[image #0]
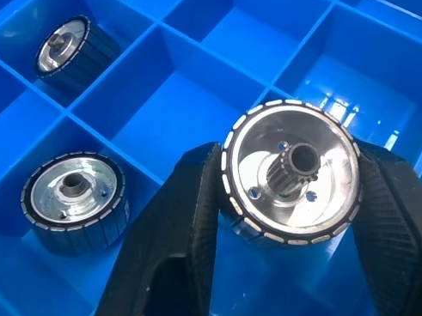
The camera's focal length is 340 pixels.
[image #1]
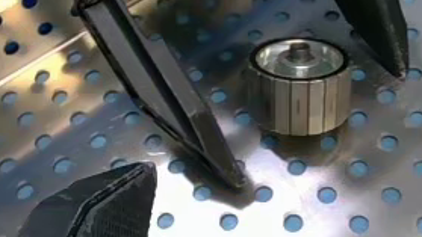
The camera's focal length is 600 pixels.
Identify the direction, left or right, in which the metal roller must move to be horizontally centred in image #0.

Left

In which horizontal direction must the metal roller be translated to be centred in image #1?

Left

